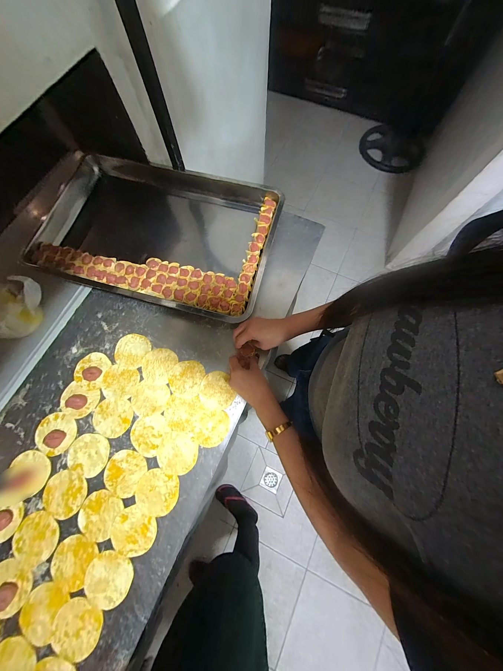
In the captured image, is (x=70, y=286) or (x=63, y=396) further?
(x=70, y=286)

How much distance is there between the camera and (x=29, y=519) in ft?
1.370

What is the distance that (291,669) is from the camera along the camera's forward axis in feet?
2.963

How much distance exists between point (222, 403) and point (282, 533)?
3.405 ft

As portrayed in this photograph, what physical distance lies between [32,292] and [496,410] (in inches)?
29.65

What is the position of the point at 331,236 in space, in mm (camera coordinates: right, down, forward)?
(556, -687, 1506)

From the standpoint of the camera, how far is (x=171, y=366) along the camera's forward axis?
502 millimetres

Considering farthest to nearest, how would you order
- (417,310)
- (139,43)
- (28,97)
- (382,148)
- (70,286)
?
(382,148) > (70,286) > (139,43) > (28,97) > (417,310)

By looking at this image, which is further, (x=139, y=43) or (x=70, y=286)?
(x=70, y=286)

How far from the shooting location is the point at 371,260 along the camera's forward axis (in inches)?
58.67

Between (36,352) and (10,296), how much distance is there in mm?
140

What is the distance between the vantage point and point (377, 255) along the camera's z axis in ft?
4.951

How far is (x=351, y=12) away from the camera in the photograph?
151.4 cm

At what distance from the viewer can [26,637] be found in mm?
365

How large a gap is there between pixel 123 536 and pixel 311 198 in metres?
1.849

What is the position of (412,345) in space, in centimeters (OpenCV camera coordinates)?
(12.8, 0.8, 17.3)

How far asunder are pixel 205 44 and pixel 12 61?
55.3 centimetres

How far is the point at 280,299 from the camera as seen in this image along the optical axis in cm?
55.4

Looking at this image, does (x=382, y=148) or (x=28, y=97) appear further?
(x=382, y=148)

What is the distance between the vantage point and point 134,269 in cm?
53.4

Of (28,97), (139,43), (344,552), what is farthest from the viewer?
(139,43)

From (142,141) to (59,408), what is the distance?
0.688 meters

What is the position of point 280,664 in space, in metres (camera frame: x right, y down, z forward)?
(0.120, 1.368, 0.901)
